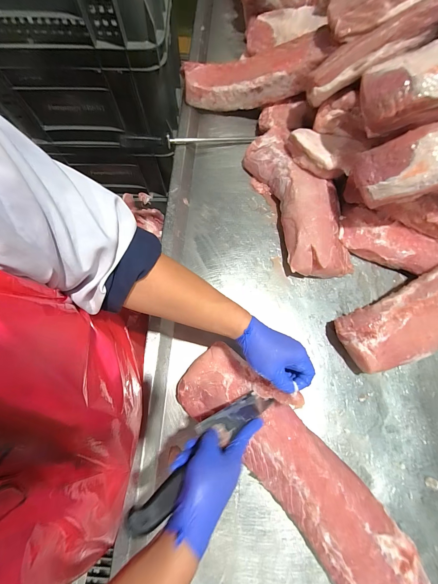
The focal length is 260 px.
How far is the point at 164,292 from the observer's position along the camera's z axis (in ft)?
1.132

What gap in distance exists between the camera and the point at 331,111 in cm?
57.4

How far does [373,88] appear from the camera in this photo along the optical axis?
1.489 feet

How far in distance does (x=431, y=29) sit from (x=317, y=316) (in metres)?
0.569

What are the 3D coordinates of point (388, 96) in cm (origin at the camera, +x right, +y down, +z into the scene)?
(29.1, -33.5, 44.3)

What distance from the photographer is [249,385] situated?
0.447 metres

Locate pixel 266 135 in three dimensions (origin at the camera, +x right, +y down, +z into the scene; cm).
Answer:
(11.6, -38.8, 64.0)

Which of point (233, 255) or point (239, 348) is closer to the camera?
point (239, 348)

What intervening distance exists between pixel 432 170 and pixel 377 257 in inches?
7.82

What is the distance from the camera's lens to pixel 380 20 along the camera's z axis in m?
0.504

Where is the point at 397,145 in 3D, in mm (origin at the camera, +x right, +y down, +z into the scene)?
(317, -259, 457)

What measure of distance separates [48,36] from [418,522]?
1165 millimetres

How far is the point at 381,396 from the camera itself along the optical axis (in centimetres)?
51.8

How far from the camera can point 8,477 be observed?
0.609 feet

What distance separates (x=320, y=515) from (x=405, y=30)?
2.791 ft

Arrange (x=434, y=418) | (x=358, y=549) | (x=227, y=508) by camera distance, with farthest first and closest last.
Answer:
(x=434, y=418) → (x=227, y=508) → (x=358, y=549)

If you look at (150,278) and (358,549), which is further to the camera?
(358,549)

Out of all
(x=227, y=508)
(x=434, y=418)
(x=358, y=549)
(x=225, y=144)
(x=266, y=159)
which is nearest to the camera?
(x=358, y=549)

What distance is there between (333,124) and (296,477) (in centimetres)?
70.9

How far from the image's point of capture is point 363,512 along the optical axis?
39.8cm

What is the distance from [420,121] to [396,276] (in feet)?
1.014

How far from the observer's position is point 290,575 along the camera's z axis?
16.98 inches

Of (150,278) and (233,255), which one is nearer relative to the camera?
(150,278)
